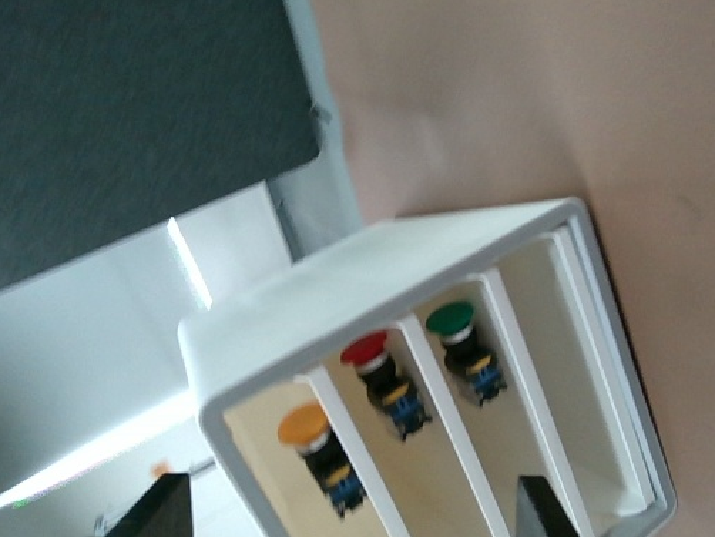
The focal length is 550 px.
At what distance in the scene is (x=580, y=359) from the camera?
1.407 ft

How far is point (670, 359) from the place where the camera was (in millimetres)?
375

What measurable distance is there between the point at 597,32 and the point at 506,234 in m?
0.13

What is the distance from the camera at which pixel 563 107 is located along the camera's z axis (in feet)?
1.22

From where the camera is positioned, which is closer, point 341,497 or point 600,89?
point 600,89

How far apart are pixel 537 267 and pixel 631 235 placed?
0.08m

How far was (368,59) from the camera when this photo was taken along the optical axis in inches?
23.24

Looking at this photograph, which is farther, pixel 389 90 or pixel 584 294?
pixel 389 90

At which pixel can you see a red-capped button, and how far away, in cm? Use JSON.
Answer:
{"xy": [383, 375], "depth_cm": 40.0}

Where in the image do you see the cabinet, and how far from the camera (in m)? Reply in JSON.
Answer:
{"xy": [429, 432], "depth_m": 0.421}

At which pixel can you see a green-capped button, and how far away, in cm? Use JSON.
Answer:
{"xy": [467, 342], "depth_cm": 40.9}

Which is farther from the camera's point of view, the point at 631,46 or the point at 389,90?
the point at 389,90

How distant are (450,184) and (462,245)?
0.587 ft

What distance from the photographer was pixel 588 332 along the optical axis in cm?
40.3

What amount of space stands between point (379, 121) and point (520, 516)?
1.774 feet

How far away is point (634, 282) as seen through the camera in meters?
0.38

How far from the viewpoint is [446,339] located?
0.41m

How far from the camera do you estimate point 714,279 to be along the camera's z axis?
0.32 meters

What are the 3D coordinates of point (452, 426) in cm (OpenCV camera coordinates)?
(6.3, 10.5, 36.0)

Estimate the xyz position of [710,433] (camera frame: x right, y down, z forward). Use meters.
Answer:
(0.249, 0.116, 0.368)
